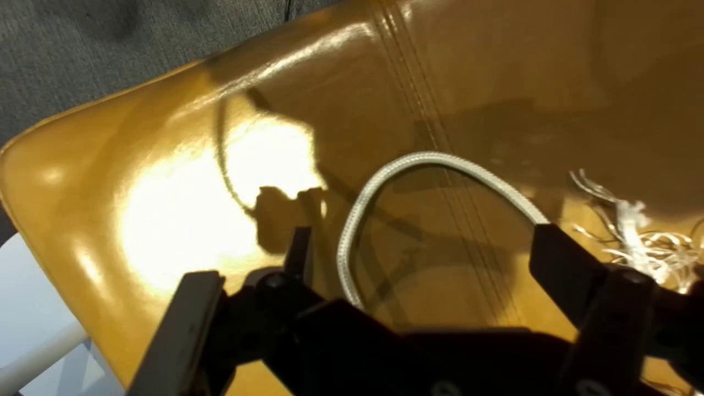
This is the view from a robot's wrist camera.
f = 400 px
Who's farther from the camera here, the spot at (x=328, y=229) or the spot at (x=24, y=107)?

The spot at (x=24, y=107)

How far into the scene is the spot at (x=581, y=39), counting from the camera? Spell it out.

Nineteen centimetres

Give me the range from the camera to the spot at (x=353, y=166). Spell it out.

Twenty-one centimetres

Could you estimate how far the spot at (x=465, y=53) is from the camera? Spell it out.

Twenty centimetres

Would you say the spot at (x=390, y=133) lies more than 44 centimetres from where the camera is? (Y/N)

N

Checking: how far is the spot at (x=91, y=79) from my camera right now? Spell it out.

One hundred four centimetres

